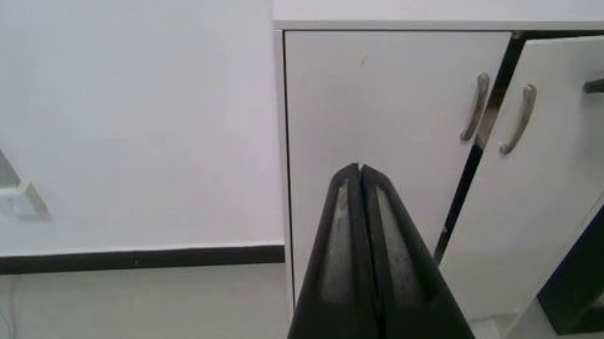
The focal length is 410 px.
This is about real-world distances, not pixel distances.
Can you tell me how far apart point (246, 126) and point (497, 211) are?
1.653ft

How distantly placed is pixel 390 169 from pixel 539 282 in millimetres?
482

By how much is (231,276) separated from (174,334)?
0.664ft

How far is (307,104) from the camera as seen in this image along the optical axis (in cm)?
47.8

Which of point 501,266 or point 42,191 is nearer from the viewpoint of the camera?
point 501,266

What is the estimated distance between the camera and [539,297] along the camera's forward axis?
1.021 metres

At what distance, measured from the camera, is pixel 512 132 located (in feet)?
1.748

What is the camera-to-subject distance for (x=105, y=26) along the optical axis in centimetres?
71.5

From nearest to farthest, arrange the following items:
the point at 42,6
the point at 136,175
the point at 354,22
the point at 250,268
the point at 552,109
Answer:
the point at 354,22
the point at 552,109
the point at 42,6
the point at 136,175
the point at 250,268

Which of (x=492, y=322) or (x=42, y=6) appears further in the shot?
(x=492, y=322)

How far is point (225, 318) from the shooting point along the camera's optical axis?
1.022m

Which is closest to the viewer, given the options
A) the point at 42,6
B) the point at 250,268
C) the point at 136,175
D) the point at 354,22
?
the point at 354,22

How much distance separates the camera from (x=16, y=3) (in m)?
0.688

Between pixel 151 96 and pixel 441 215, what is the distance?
574 millimetres

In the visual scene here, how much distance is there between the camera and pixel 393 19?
16.62 inches

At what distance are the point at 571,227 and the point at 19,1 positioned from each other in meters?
0.985

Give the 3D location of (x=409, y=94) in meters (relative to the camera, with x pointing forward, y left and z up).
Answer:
(0.484, -0.128, 0.088)

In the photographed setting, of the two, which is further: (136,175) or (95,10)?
(136,175)

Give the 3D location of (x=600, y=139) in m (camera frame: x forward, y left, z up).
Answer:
(0.550, -0.421, 0.043)

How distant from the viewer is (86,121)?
82.9 centimetres

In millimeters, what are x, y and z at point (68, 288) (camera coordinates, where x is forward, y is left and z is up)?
(1088, 612, -315)

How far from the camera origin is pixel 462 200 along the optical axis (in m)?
0.637

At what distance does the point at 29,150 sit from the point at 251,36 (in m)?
0.527
